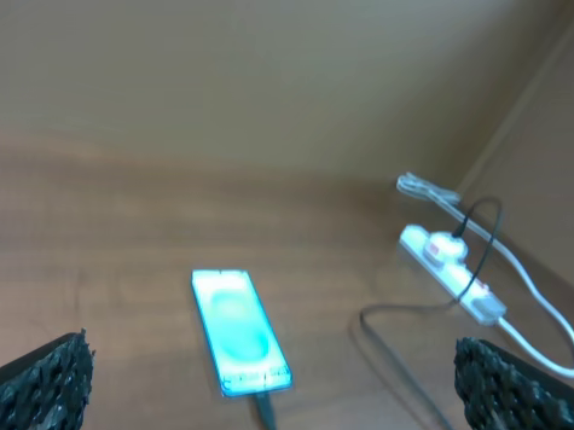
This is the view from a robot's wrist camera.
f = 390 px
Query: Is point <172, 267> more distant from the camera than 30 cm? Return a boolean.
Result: True
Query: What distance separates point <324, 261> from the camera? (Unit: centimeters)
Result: Around 55.6 cm
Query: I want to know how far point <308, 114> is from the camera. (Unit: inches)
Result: Around 28.8 in
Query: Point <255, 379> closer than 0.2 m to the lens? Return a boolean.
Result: False
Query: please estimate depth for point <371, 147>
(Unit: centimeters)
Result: Around 86.0 cm
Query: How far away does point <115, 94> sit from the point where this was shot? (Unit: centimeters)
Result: Around 56.0 cm
